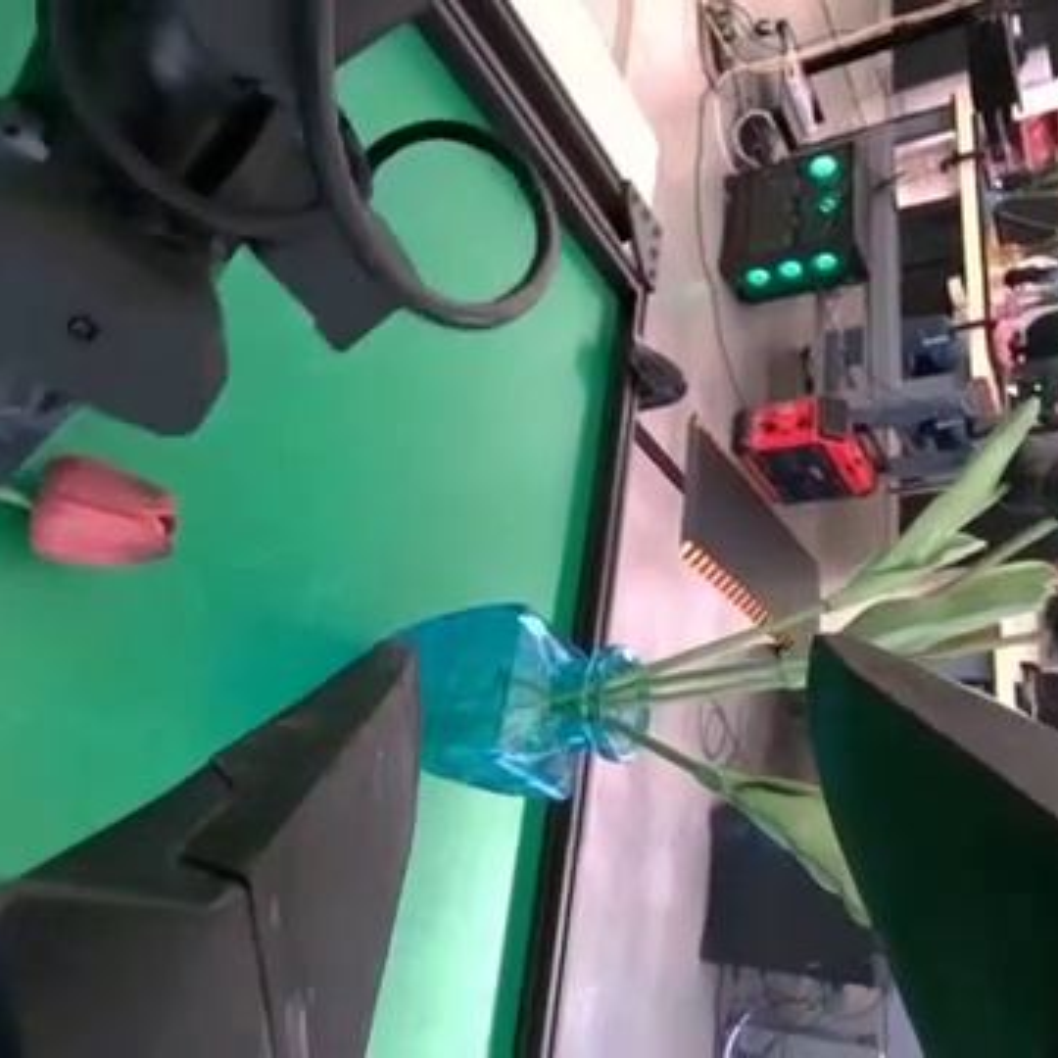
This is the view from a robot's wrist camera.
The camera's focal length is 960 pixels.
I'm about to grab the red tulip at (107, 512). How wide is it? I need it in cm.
about 4.3 cm

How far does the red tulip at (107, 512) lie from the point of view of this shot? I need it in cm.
about 30.7 cm

